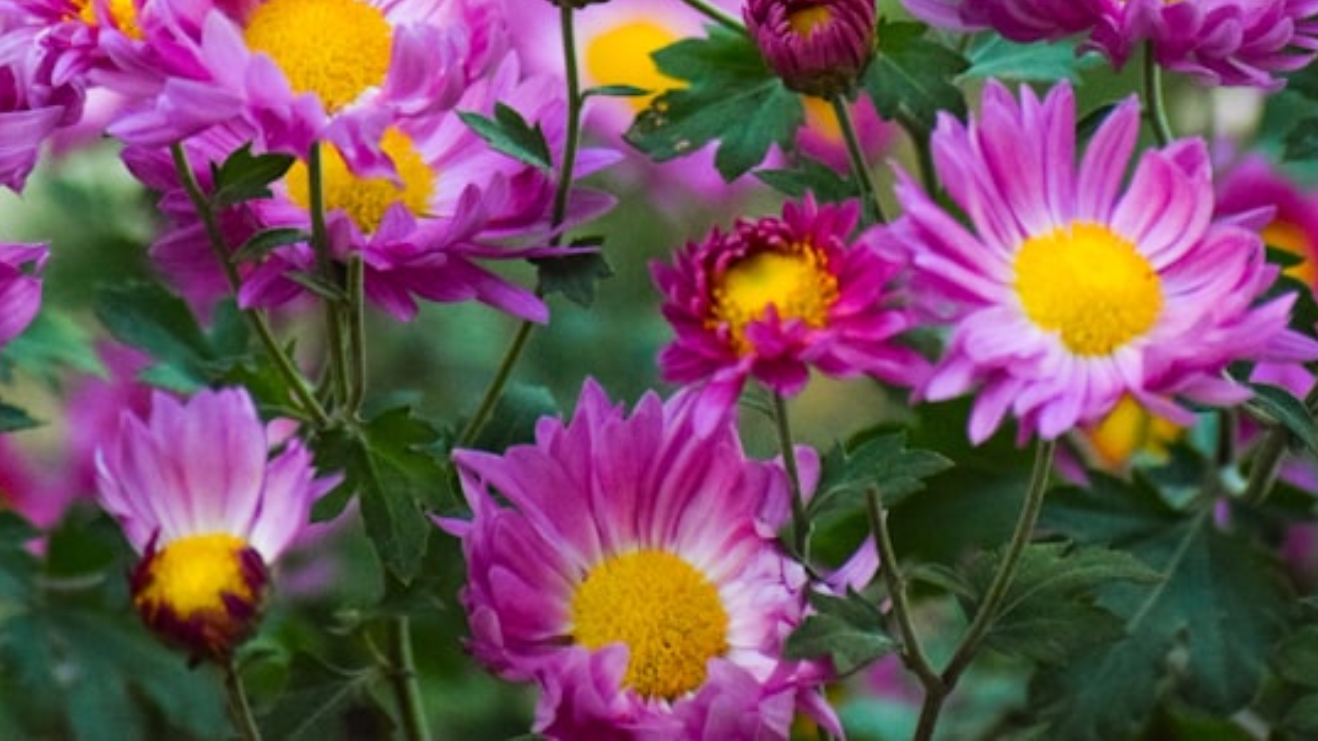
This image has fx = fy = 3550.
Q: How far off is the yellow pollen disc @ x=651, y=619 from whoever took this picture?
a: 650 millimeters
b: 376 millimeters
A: b
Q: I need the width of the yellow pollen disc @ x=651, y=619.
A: 16 millimeters
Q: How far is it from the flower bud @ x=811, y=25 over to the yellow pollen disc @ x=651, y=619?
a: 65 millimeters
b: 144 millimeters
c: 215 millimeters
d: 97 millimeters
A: a
